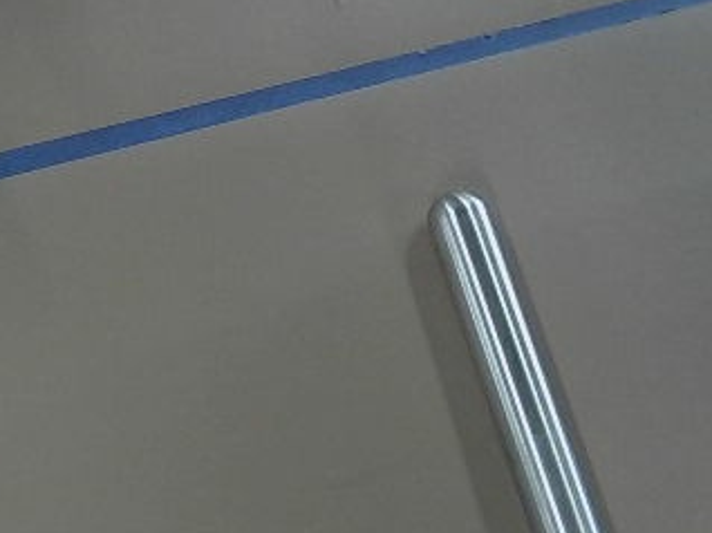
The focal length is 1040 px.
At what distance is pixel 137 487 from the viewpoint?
37.7cm

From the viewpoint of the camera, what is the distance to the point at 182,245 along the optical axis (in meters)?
0.397

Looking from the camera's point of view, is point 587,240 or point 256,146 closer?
point 256,146

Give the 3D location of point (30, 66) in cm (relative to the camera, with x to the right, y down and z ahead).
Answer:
(-12.5, -7.7, 39.2)

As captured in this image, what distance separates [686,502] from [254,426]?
0.602ft

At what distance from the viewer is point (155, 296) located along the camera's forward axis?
1.282ft

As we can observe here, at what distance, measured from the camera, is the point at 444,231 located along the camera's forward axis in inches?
16.41

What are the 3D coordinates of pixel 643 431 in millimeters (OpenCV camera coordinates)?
(118, 68, 439)

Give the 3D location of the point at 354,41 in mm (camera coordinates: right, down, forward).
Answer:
(-1, -93, 432)

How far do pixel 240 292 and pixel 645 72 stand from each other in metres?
0.209

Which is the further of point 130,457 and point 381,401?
point 381,401

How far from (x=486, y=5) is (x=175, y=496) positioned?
0.243 m

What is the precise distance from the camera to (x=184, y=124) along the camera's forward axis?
405mm

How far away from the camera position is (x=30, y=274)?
379 millimetres

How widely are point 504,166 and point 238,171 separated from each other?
11.4 cm

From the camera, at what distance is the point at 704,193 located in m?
0.467

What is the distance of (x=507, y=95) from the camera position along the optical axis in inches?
17.63

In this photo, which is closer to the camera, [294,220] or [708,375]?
[294,220]

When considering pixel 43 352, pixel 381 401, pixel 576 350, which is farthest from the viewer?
pixel 576 350

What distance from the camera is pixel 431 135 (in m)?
0.434

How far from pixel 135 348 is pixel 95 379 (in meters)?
0.019

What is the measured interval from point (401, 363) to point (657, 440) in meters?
0.114

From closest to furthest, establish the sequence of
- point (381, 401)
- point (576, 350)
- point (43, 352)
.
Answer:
point (43, 352), point (381, 401), point (576, 350)
